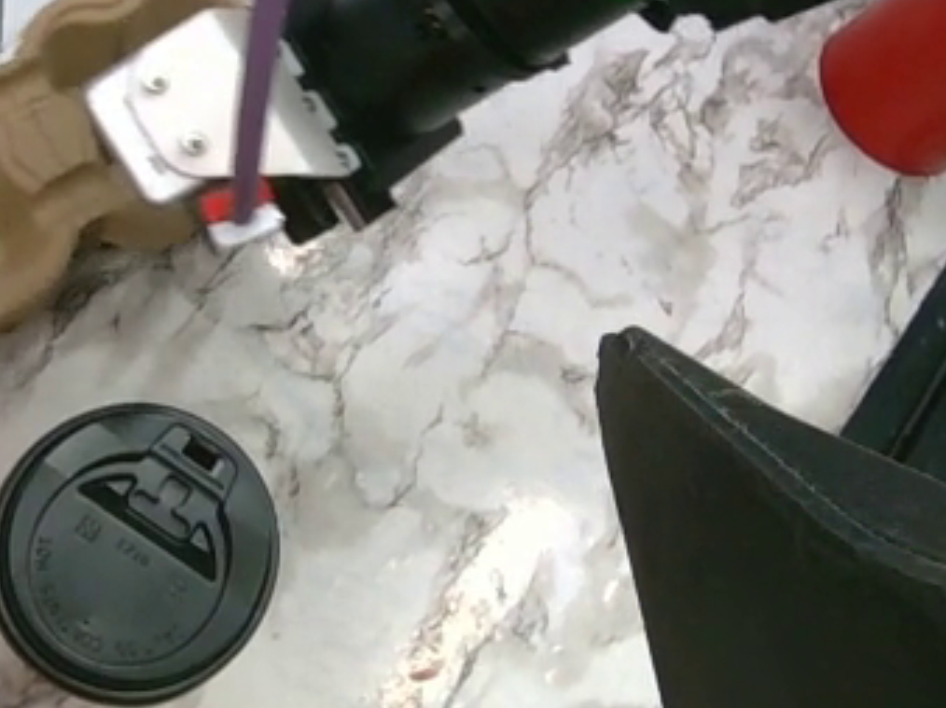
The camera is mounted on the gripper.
lens-to-round black plastic sip lid at column 135, row 541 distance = 33.0 cm
the round black plastic sip lid at column 135, row 541 est. width = 8.6 cm
